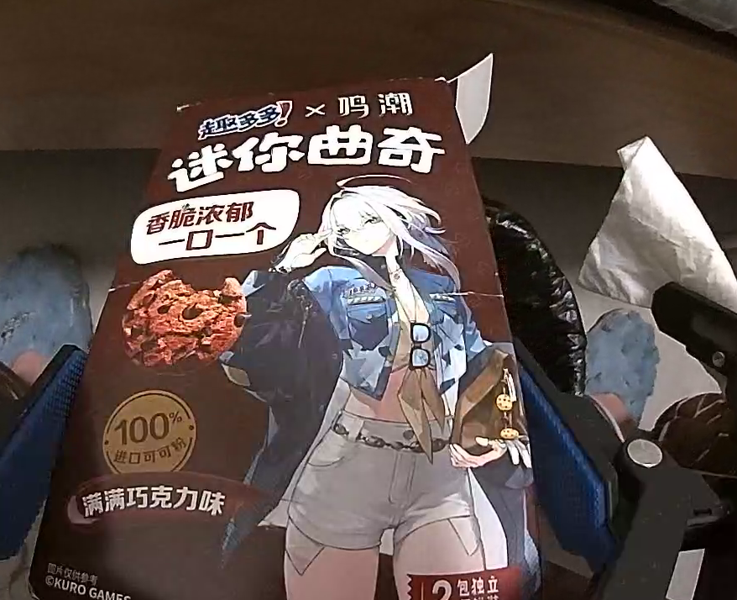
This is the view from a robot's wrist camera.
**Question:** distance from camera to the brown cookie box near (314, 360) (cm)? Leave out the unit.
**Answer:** 9.1

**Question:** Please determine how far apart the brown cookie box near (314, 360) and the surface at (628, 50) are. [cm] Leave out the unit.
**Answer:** 24.1

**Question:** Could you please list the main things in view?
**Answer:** A printed box, blue fuzzy slippers, white tissue, black-and-blue gripper parts

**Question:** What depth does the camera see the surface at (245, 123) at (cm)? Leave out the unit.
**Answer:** 12.9

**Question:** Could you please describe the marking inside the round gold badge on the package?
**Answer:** The badge reads "100%" with smaller Chinese characters beneath it.

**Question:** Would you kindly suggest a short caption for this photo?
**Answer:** Chocolate cookie box with anime artwork

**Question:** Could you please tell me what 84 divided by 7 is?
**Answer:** 84 divided by 7 is 12.

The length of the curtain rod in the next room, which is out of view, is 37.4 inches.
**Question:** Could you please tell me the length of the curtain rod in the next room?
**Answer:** 37.4 inches

